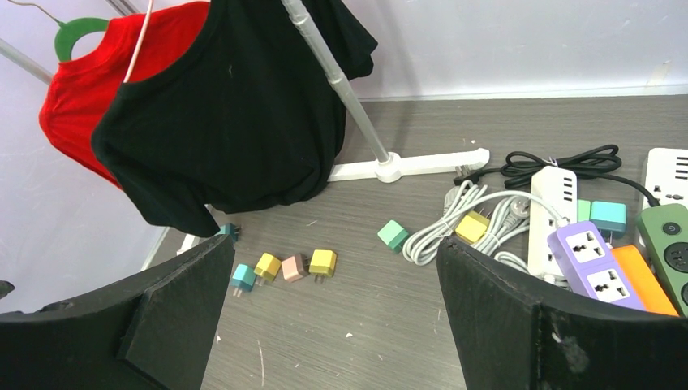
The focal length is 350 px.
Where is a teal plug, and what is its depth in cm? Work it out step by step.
Position in the image: (608, 211)
Edges: (608, 202), (608, 237)
Size in the image = 237 - 202 = 35 px
True size: about 5.0 cm
Distance = focal length * true size / size in the image = 350 * 5.0 / 35 = 50.0 cm
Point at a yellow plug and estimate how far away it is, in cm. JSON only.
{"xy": [471, 227], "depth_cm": 56.3}
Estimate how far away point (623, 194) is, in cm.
51.8
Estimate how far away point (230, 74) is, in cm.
50.1
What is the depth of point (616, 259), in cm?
41.8
